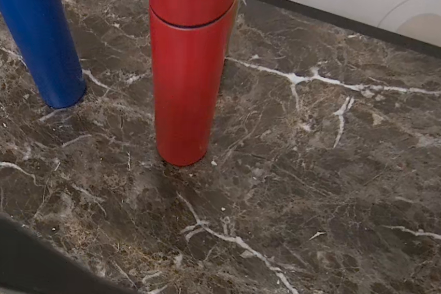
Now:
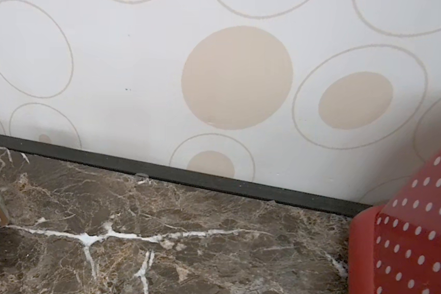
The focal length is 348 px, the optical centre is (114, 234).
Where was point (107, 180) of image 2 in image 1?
[318, 30]
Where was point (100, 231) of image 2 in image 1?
[306, 73]
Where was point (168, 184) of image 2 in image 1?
[378, 41]
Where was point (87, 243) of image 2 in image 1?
[294, 82]
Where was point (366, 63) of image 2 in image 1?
out of view
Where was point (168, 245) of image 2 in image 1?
[368, 94]
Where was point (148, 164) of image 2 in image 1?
[356, 22]
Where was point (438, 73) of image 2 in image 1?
out of view
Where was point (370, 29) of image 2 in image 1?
out of view
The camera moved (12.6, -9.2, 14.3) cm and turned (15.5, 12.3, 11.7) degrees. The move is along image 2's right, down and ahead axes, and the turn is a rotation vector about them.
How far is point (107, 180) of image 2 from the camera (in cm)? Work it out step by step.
Match in image 1: (318, 30)
Lens distortion: small, but non-square pixels can throw off triangulation
Depth ~ 41.3 cm
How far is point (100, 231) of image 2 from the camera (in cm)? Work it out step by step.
Match in image 1: (306, 73)
Lens distortion: small, but non-square pixels can throw off triangulation
Depth ~ 37.7 cm
